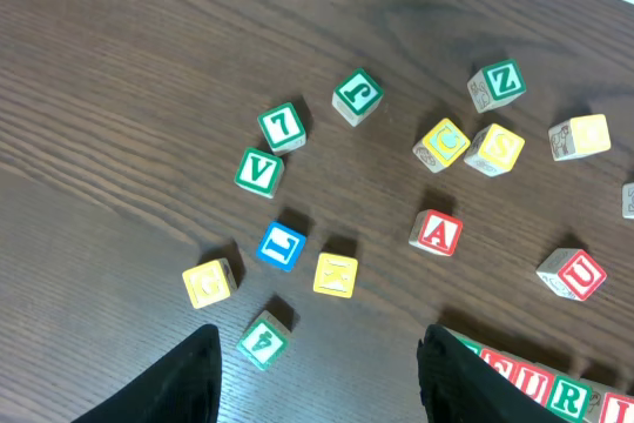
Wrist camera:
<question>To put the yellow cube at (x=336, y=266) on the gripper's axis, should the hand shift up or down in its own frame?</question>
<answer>Down.</answer>
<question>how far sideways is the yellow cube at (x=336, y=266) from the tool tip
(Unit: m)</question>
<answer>0.015 m to the right.</answer>
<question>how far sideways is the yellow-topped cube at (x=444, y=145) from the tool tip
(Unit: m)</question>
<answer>0.101 m to the right.</answer>
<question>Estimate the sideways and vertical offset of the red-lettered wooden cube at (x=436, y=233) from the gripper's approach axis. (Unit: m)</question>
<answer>0.093 m to the right, then 0.074 m down.</answer>
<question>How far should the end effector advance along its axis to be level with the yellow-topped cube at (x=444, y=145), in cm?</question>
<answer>22.5 cm.</answer>
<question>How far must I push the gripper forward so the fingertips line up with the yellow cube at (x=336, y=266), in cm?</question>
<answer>17.6 cm.</answer>
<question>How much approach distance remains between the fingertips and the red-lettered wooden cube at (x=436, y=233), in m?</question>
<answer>0.191 m.</answer>
